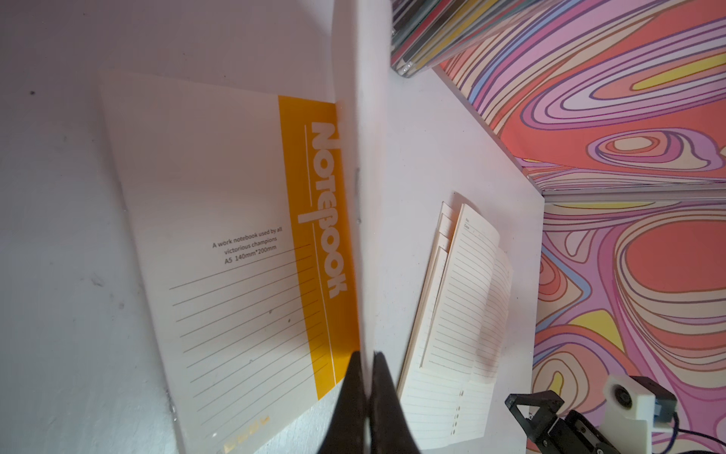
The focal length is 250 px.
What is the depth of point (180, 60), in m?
0.14
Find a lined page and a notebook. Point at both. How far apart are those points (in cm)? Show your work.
Lined page: pixel (500, 287), depth: about 48.2 cm
Notebook: pixel (228, 159), depth: about 15.4 cm
Gap in the image plane: about 37.2 cm
Depth gap = 48.2 - 15.4 = 32.8 cm
Straight-line distance = sqrt(gap in the image plane^2 + depth gap^2) = sqrt(37.2^2 + 32.8^2) = 49.6 cm
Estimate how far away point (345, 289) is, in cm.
21.6
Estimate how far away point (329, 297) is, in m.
0.21
